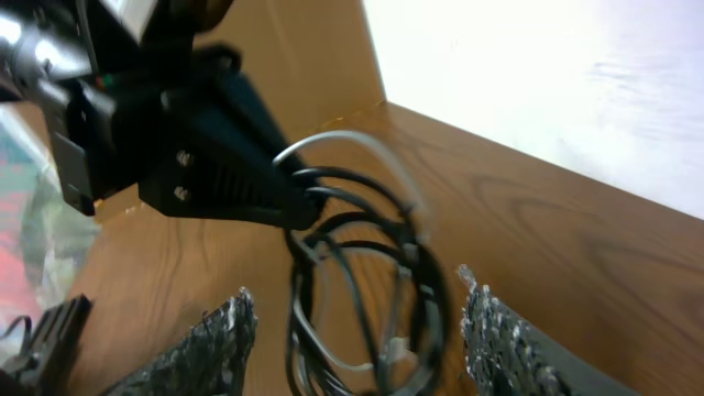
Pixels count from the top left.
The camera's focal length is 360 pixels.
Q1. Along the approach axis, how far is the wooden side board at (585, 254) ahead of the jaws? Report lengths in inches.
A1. Looks like 9.8 inches.

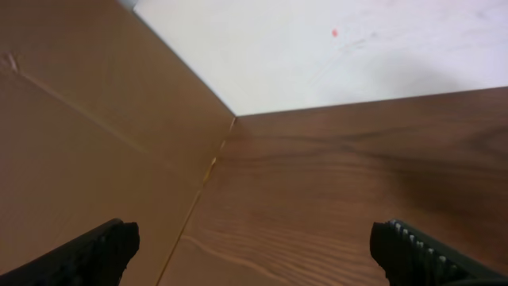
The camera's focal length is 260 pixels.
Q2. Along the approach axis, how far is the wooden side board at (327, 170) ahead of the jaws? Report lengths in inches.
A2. Looks like 12.9 inches.

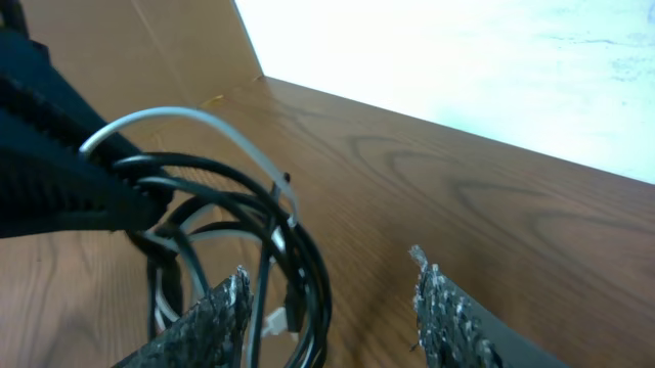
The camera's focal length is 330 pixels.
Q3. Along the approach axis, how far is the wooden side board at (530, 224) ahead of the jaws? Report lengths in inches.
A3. Looks like 8.6 inches.

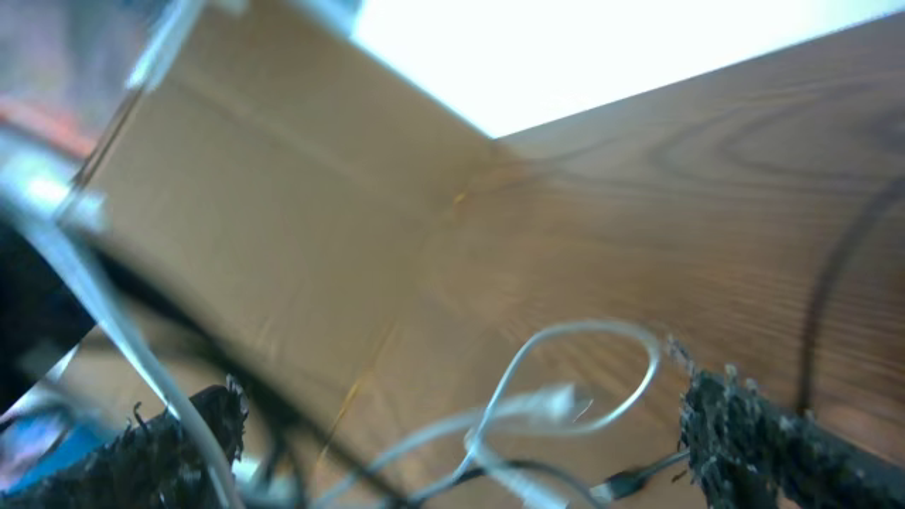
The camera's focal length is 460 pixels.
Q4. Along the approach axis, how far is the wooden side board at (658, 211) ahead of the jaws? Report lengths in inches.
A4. Looks like 13.7 inches.

